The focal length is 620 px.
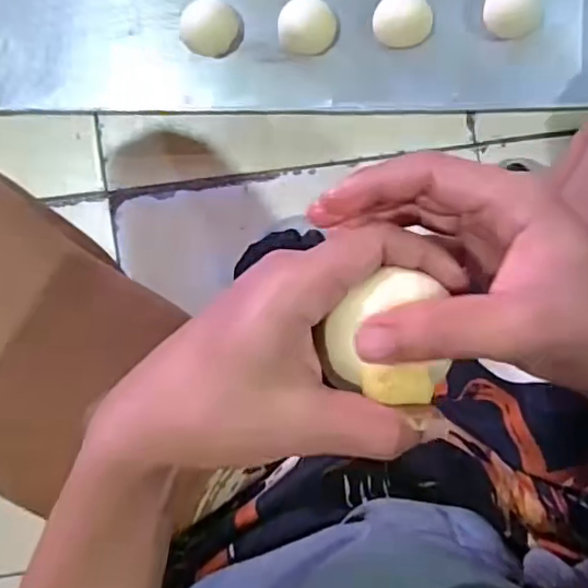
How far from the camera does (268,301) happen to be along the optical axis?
0.222 meters

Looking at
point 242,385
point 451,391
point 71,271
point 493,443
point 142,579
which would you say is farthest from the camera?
point 451,391

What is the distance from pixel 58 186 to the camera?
68.3 cm

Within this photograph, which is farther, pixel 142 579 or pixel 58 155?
pixel 58 155

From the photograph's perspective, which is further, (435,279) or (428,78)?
(428,78)

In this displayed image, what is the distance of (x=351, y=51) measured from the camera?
630 millimetres

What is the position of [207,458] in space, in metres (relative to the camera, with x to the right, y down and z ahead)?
(-0.030, 0.056, 0.231)

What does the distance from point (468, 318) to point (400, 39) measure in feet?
1.607

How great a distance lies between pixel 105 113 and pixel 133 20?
0.110 meters

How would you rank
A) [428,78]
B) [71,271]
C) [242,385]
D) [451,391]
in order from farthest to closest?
[428,78], [451,391], [71,271], [242,385]

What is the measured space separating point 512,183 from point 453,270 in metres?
0.042

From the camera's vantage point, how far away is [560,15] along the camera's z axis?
612mm

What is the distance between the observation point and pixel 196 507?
38.7 centimetres

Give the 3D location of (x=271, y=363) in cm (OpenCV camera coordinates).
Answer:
(-0.7, 2.3, 22.3)

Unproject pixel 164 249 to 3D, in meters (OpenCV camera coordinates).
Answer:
(-0.139, -0.051, 0.679)

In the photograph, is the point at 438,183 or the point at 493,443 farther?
the point at 493,443

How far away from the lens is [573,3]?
1.999ft

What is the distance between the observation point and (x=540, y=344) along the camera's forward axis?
0.214 m

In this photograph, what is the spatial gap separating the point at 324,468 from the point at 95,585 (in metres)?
0.158

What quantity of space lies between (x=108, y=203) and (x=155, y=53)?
17.1 centimetres

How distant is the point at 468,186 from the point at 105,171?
527mm

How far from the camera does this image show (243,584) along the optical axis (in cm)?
36.9

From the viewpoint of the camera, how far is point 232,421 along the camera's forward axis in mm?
228
